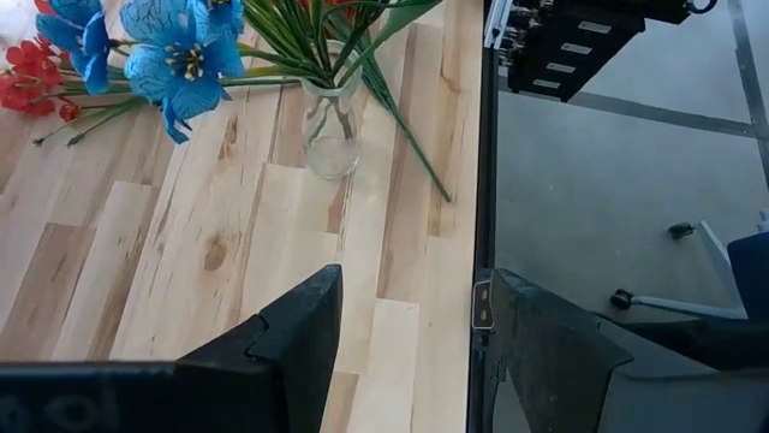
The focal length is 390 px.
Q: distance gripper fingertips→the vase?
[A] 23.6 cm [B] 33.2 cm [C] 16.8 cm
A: B
